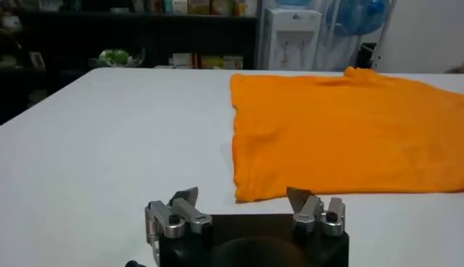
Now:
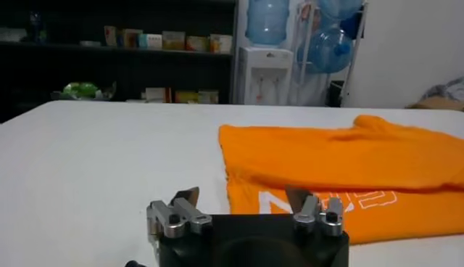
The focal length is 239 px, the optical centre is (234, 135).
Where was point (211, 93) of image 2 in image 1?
[236, 59]
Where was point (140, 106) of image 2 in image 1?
[167, 72]
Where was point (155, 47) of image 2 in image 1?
[181, 12]
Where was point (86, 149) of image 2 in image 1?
[130, 108]
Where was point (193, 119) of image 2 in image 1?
[218, 83]
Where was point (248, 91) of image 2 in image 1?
[272, 56]
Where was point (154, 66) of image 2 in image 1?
[180, 31]
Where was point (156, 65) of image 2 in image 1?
[182, 31]
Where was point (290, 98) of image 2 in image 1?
[316, 63]
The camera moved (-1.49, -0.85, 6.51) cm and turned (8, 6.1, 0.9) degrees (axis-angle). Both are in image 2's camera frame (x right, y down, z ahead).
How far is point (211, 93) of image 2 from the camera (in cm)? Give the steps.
In image 1: (236, 59)
Lens distortion: small
Without the rotation = (236, 59) rotated by (-8, -6.1, -0.9) degrees = (210, 94)
Parallax in x = 210 - 211 = -1 px, too small to triangulate
Depth by eye ~ 176.3 cm
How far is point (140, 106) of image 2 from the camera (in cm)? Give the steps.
In image 1: (167, 72)
Lens distortion: small
Without the rotation = (167, 72) rotated by (-8, -6.1, -0.9) degrees = (140, 106)
Parallax in x = 140 - 140 = 0 px, too small to triangulate
Depth by eye ~ 60.9 cm
